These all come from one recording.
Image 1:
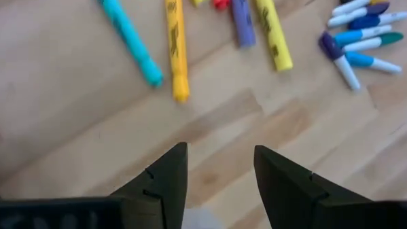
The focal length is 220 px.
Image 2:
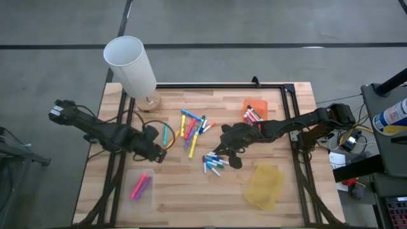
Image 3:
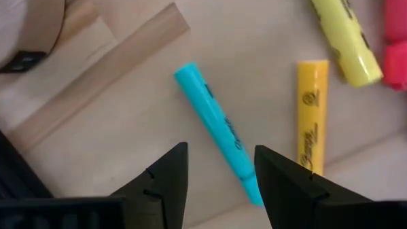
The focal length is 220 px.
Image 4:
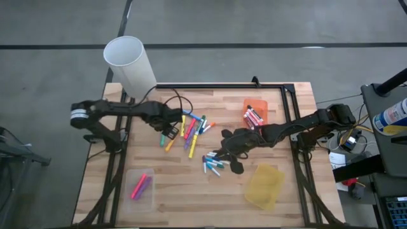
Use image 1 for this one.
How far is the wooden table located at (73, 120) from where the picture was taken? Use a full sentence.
Relative to the camera, the wooden table located at (73, 120) sits at a depth of 22.5 cm.

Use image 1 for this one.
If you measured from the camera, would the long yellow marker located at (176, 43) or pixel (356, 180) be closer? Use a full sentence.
Weighing the long yellow marker located at (176, 43) against pixel (356, 180) for camera distance, the nearer is the long yellow marker located at (176, 43).

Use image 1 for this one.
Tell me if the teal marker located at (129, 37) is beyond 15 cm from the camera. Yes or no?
Yes.

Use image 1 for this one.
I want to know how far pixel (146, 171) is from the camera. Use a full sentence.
Measured from the camera, pixel (146, 171) is 7.6 cm away.

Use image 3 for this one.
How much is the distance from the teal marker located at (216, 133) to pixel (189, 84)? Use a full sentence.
The 3D distance between the teal marker located at (216, 133) and pixel (189, 84) comes to 4.0 cm.

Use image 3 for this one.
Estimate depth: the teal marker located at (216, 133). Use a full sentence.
The teal marker located at (216, 133) lies at roughly 15.8 cm from the camera.

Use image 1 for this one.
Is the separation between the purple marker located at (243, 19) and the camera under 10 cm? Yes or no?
No.

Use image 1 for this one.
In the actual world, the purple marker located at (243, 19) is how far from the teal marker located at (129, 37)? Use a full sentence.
The distance of the purple marker located at (243, 19) from the teal marker located at (129, 37) is about 12.1 cm.

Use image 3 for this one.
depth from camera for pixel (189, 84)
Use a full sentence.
Along the camera's viewing axis, pixel (189, 84) is 15.2 cm out.

